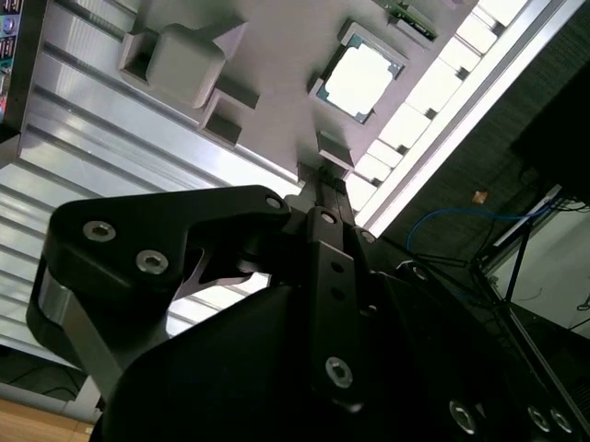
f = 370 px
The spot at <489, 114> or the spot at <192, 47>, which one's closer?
spot at <192, 47>
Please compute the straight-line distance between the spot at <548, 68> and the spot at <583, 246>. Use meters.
0.609
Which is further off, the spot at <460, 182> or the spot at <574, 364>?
spot at <574, 364>
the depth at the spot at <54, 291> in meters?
0.077
